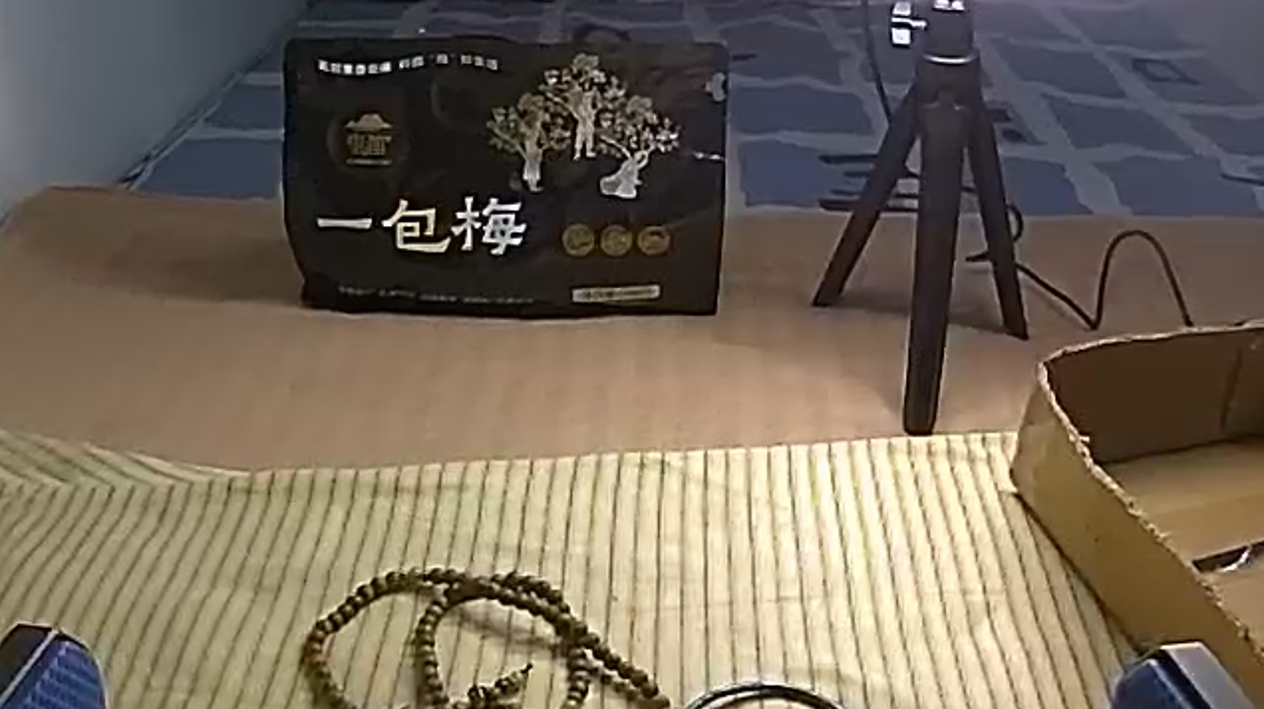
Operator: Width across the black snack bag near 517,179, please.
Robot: 14.9 centimetres
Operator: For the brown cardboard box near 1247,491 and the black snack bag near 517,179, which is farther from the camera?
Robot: The black snack bag
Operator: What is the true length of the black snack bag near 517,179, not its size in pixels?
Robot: 23.6 centimetres
